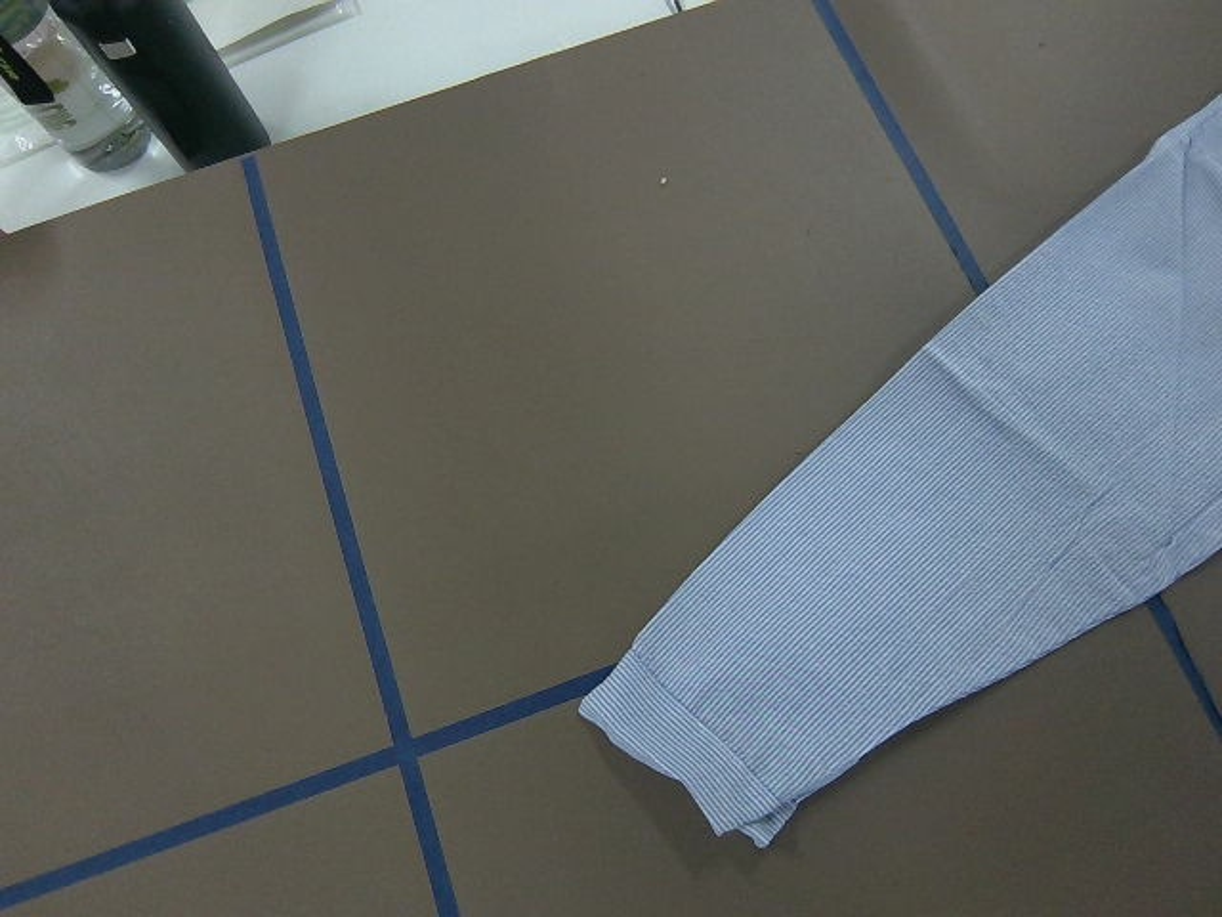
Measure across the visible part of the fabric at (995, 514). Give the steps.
Actual span ≈ 16.8 cm
Opposite edges: (885, 387), (1091, 625)
Apparent span = √((1091 − 885)² + (625 − 387)²) = 315 px
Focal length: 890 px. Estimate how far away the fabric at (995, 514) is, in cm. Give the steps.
Distance = focal length × actual span ÷ apparent span = 890 × 16.8 ÷ 315 = 47.5 cm
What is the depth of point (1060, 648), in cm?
46.8
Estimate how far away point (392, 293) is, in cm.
55.4
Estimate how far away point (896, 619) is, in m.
0.473
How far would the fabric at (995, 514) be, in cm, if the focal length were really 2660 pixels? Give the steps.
Distance = focal length × actual span ÷ apparent span = 2660 × 16.8 ÷ 315 = 141.9 cm
